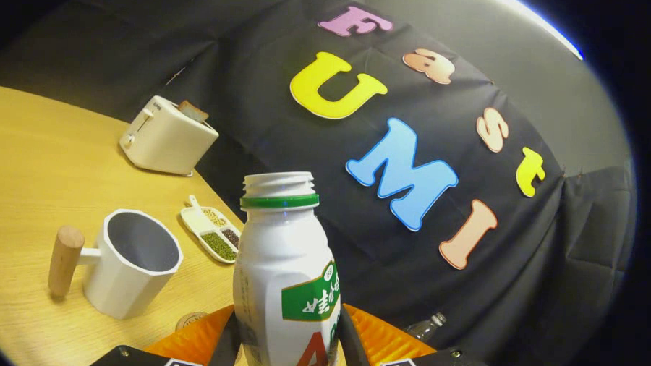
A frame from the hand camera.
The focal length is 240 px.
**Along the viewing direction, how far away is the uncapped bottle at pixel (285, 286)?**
The camera is 90 millimetres from the uncapped bottle at pixel (285, 286).

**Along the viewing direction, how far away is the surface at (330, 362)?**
The camera is 97 millimetres from the surface at (330, 362).

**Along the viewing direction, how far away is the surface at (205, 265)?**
The camera is 375 millimetres from the surface at (205, 265).

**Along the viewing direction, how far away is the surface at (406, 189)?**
The camera is 826 millimetres from the surface at (406, 189).

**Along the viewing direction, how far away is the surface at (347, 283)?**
The camera is 779 millimetres from the surface at (347, 283).

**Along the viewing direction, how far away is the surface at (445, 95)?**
The camera is 887 millimetres from the surface at (445, 95).

